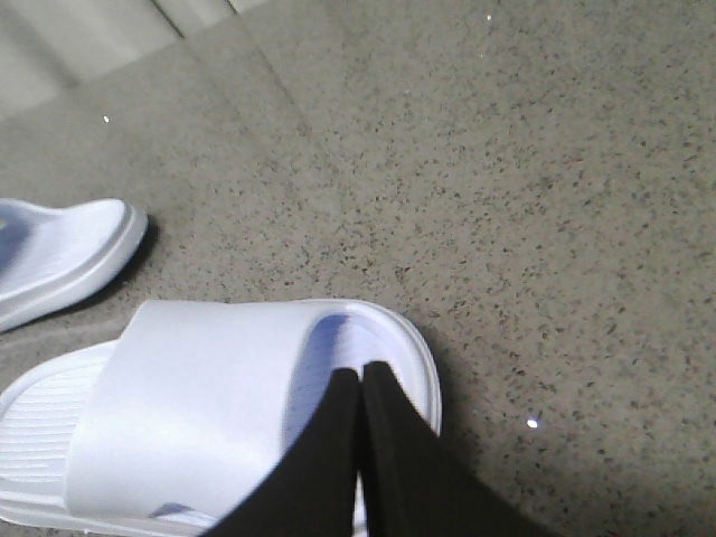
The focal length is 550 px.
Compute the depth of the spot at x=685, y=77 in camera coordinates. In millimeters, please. 252 millimeters
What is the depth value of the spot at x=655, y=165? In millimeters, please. 231 millimeters
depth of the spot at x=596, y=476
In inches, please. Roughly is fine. 7 inches
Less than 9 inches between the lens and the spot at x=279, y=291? nope
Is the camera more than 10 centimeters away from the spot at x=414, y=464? nope
